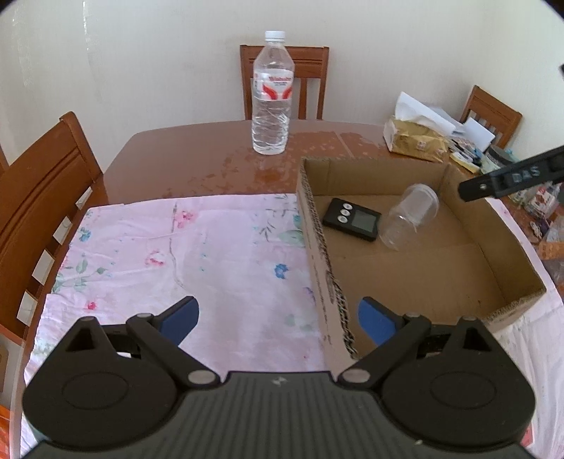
Q: From pixel (x=255, y=310), how far is pixel (x=213, y=118)? (in centimetres)
A: 113.7 cm
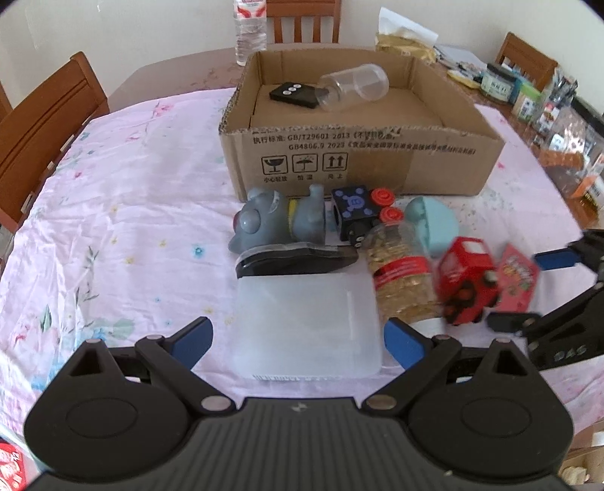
Q: From pixel (x=251, y=193), how far is pixel (x=202, y=144)? (in centimetres)
A: 14.4 cm
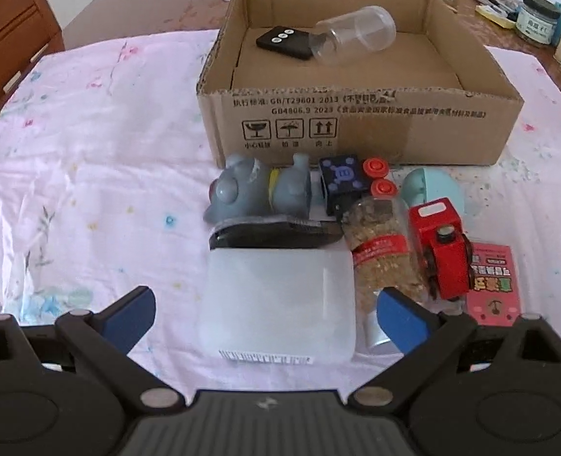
Q: From pixel (x=352, y=111), how far is pixel (x=180, y=102)? (in centimetres)
A: 18.9 cm
